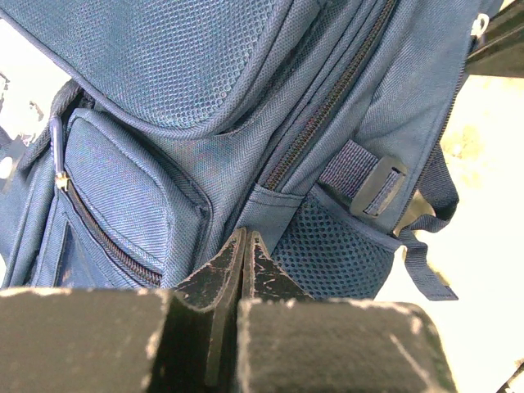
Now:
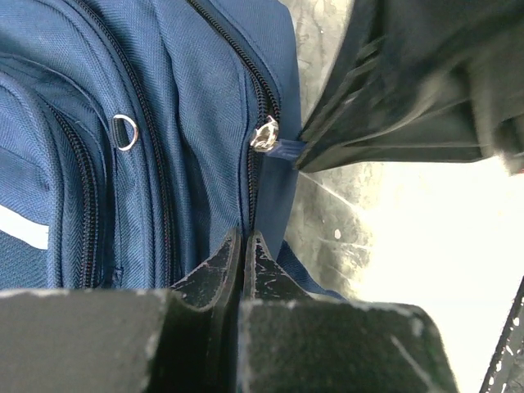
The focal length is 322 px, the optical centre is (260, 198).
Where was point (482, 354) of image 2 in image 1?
out of view
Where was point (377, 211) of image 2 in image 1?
[509, 138]
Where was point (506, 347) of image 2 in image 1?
out of view
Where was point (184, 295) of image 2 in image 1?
on the gripper
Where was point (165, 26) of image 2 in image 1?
out of view
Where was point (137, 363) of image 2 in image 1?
on the gripper
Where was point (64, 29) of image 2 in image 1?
out of view
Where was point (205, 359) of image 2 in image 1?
on the gripper
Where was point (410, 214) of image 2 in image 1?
out of view
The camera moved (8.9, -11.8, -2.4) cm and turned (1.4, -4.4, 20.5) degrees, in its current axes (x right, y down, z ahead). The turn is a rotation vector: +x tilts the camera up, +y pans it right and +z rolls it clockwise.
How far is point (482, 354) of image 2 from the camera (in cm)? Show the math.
Match in image 1: out of view, so can't triangulate
Depth by eye ≈ 24.3 cm
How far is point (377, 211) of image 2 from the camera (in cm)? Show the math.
Match in image 1: (509, 138)
Lens distortion: small
Corrected for the turn = (509, 138) rotated by (-1.4, 4.4, -20.5) degrees = (510, 50)
Shift in y = 50 − 211 = -161 px
Pixels from centre = 50 − 198 = -148 px
Depth = (focal length × move down − pixels from centre × move ahead) / shift = (322 × (-11.8) − (-148) × (-2.4)) / (-161) = (-3799.6 − 355.2) / (-161) = -4154.8 / (-161) = 25.8 cm
